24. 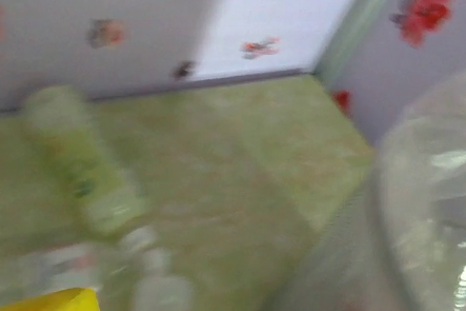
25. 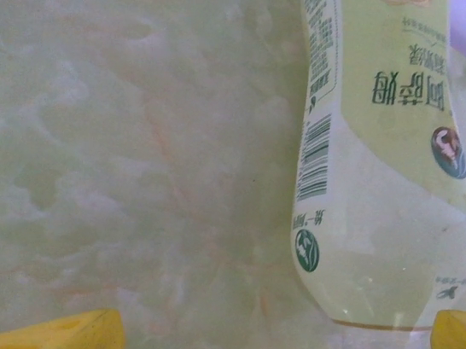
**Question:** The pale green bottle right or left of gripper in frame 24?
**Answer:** Left

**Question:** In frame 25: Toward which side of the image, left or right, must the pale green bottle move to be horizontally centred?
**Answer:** Left

